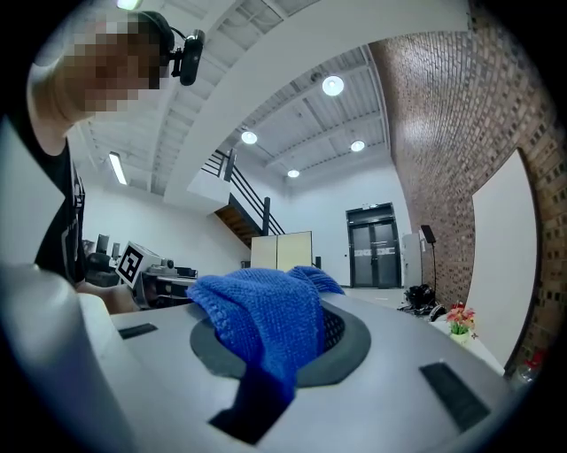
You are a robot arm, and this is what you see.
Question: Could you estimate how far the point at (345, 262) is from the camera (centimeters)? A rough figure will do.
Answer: about 500 cm

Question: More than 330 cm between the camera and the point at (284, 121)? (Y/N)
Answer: Y

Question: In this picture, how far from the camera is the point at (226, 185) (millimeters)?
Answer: about 3188 mm

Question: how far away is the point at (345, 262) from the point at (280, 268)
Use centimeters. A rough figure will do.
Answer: about 327 cm

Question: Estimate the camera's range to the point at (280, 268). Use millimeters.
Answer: about 3007 mm

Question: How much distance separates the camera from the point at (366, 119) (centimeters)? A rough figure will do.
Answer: about 360 cm

